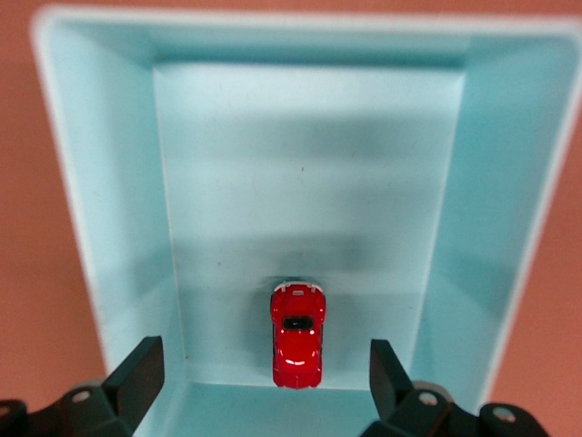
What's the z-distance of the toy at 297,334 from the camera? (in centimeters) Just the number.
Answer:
27.7
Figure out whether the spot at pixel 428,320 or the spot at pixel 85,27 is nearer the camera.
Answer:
spot at pixel 85,27
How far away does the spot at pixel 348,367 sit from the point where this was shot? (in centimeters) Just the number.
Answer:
33.6
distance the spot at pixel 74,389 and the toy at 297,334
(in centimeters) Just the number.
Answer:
18.7
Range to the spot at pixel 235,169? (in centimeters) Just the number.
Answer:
26.9
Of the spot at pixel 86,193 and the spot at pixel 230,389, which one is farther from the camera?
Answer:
spot at pixel 230,389
